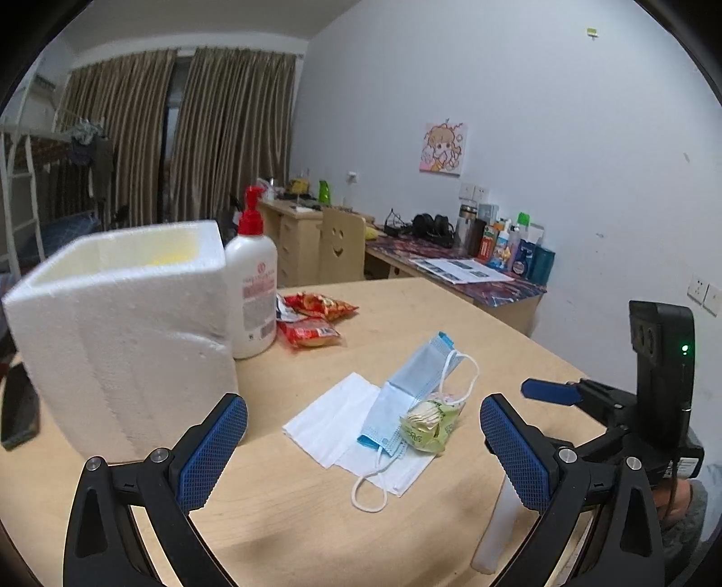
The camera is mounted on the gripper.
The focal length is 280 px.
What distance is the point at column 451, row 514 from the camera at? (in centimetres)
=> Approximately 17.2 cm.
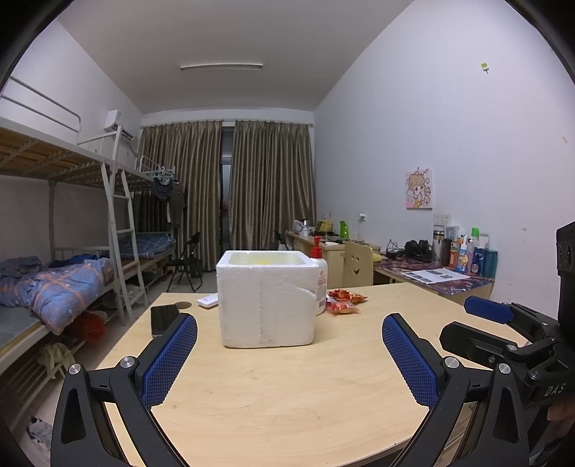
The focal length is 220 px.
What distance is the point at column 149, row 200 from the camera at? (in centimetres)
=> Approximately 330.2 cm.
